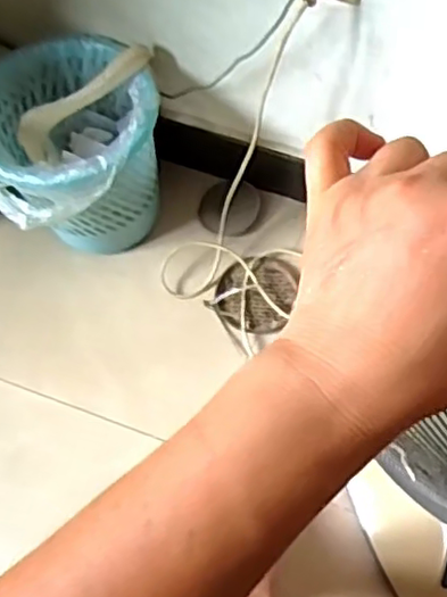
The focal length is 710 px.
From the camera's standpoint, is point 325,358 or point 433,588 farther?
point 433,588

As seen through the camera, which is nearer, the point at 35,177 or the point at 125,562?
the point at 125,562

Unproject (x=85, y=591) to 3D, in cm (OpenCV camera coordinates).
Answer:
(-4.3, 9.3, 23.1)

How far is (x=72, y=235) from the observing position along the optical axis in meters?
1.221

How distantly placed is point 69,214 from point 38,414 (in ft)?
1.409

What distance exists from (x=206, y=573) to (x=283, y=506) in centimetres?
3.3

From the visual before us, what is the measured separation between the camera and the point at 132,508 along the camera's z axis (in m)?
0.239

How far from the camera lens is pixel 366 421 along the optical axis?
23.9 cm

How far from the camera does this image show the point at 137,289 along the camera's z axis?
1.275 metres

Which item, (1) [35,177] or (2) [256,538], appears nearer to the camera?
(2) [256,538]

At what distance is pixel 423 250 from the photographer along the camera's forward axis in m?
0.238

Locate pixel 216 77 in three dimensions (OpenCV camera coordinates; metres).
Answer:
(-0.008, -0.338, 1.099)

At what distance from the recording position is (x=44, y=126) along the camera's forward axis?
1.125 metres

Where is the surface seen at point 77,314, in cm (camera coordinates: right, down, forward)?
(-24.7, 2.8, 126.0)

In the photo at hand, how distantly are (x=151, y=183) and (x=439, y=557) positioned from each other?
72.3cm

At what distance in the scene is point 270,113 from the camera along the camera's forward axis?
1.102 meters

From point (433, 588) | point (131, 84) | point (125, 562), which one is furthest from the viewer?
point (131, 84)

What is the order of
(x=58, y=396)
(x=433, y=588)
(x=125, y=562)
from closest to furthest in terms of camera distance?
(x=125, y=562), (x=433, y=588), (x=58, y=396)

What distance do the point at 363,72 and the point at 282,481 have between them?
823mm

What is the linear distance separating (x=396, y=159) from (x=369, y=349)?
0.082 metres

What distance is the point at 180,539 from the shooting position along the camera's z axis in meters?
0.232

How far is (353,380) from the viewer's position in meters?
0.237

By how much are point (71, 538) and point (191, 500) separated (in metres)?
0.046
